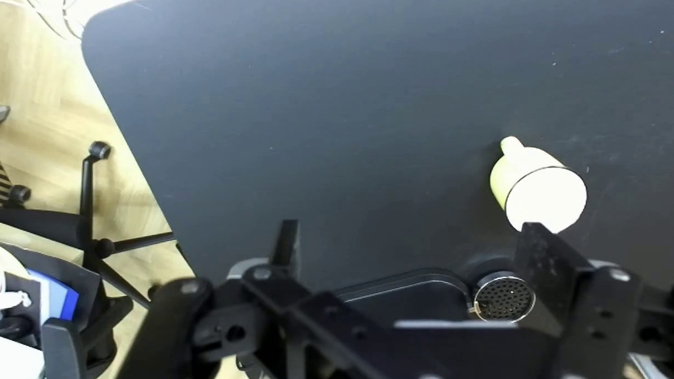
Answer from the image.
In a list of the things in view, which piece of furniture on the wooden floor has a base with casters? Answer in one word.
Chair

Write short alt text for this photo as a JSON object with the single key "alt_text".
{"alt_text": "A pale yellow mug lying on its side on a dark tabletop, with a black gripper in the foreground and a wooden floor at the left."}

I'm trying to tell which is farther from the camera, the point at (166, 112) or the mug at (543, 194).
The point at (166, 112).

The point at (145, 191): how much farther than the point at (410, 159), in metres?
About 0.889 m.

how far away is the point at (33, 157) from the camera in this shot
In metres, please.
About 1.428 m.

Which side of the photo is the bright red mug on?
The mug is on the right side, but it is pale yellow rather than red.

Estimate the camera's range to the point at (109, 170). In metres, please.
About 1.430 m.

